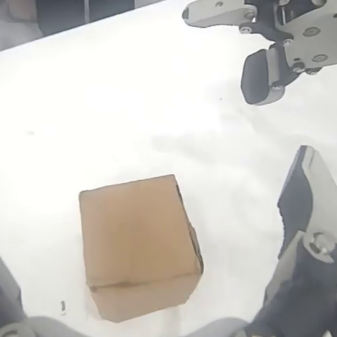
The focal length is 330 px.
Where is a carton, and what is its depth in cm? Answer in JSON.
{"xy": [136, 245], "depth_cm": 23.8}
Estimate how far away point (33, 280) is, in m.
0.30
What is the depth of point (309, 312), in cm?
6.9
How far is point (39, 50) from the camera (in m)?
0.51
